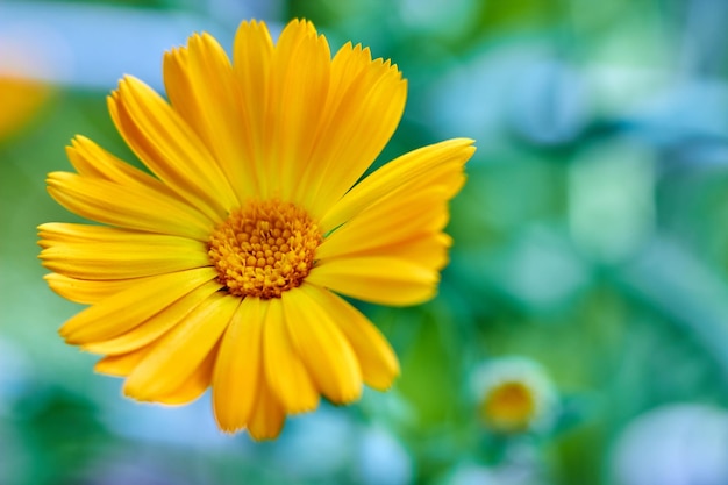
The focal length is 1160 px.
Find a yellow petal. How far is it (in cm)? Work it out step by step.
Position in the image: (293, 106)
Edge pixels: (282, 197), (307, 22)
Size in pixels = sqrt((307 - 282)^2 + (197 - 22)^2) = 177 px
True size ≈ 2.5 cm
Distance = focal length * true size / size in pixels = 1160 * 2.5 / 177 = 16.4 cm
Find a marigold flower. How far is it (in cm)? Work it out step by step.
Position in the image: (252, 229)
Edge pixels: (102, 372), (402, 79)
Size in pixels = sqrt((402 - 102)^2 + (372 - 79)^2) = 419 px
True size ≈ 5.8 cm
Distance = focal length * true size / size in pixels = 1160 * 5.8 / 419 = 16.1 cm
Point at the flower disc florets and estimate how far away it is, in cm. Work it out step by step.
Position in the image: (264, 249)
Edge pixels: (218, 270), (318, 226)
Size in pixels = sqrt((318 - 218)^2 + (270 - 226)^2) = 109 px
True size ≈ 1.6 cm
Distance = focal length * true size / size in pixels = 1160 * 1.6 / 109 = 17.0 cm
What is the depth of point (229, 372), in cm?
15.5
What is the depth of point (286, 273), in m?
0.16
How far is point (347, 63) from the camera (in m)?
0.16
